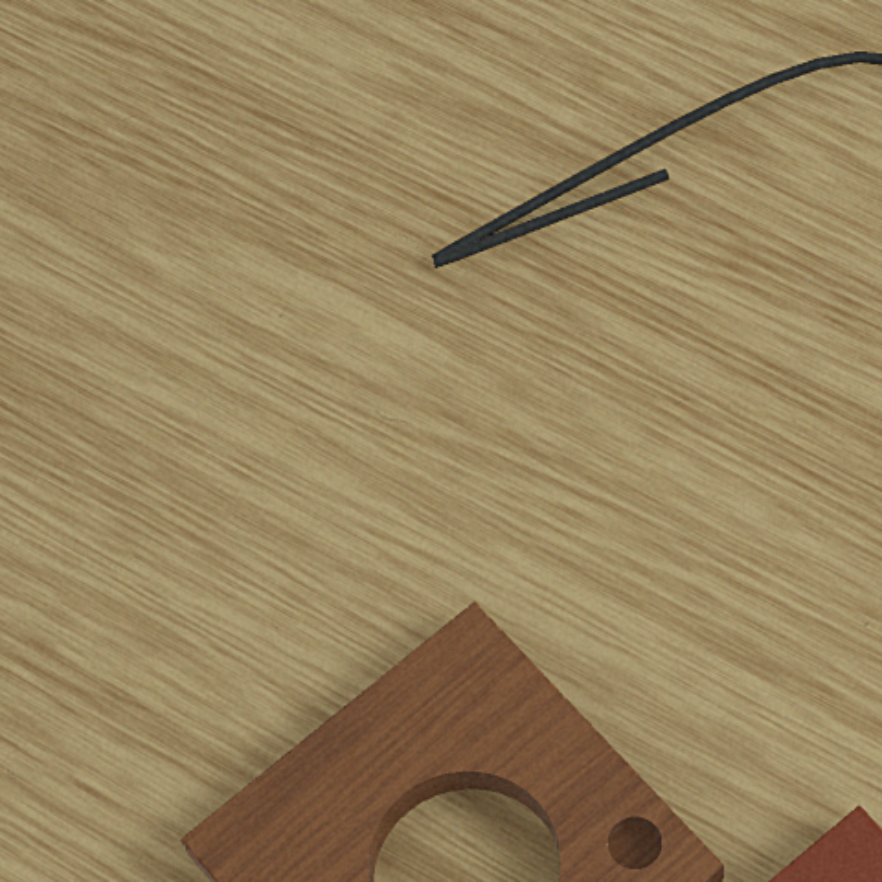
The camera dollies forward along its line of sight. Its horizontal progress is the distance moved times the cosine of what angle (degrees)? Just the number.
63
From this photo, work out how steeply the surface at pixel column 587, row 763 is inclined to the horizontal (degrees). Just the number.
0
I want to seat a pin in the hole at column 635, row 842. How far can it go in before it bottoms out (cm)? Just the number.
0.6
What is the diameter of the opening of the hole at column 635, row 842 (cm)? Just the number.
1.2
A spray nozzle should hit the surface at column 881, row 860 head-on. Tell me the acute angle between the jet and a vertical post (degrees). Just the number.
0
